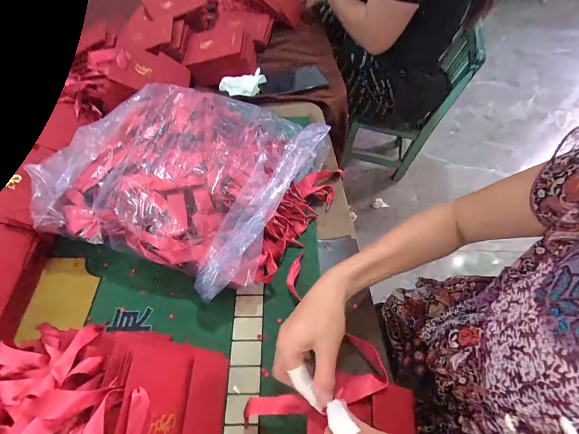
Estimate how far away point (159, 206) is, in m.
0.415
